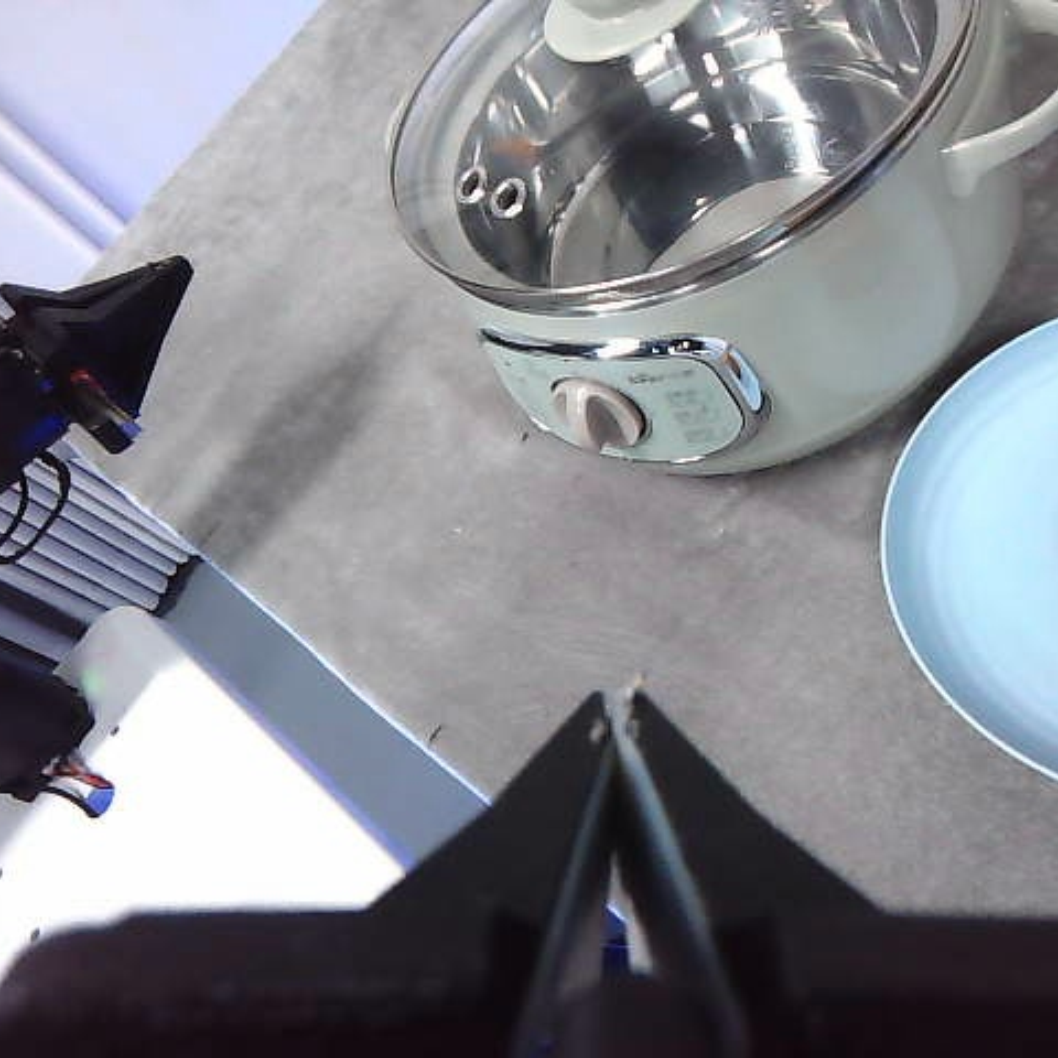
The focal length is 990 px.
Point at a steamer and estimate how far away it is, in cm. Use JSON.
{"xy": [776, 351], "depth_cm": 36.3}
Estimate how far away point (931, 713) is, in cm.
37.3
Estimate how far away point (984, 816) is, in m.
0.350
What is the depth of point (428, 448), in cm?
54.4
